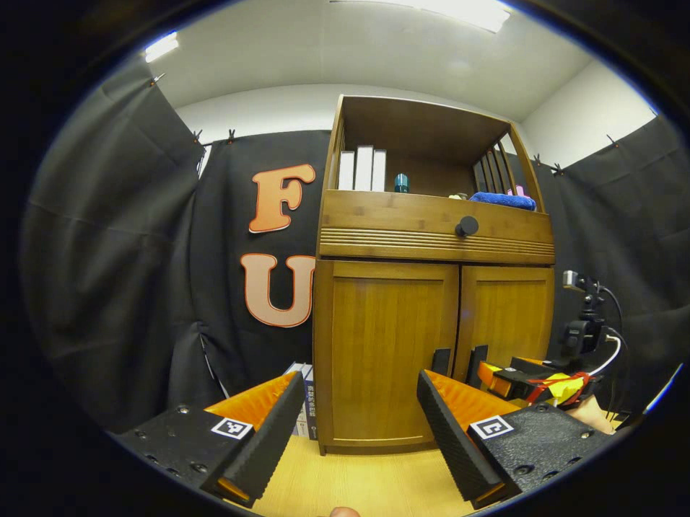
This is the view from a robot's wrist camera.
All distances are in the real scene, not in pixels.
how far away is the spot at pixel [226, 347] from the spot at pixel [217, 215]
No need to be exact. Write numbers in words.
Sixty-four centimetres
how far away is the spot at pixel [277, 391] from the spot at pixel [188, 327]
No need to be exact. Write numbers in words.
Eighty-eight centimetres
how far away is the spot at pixel [526, 221] from the spot at pixel [485, 181]
No need to be exact. Write numbers in words.
Forty-three centimetres
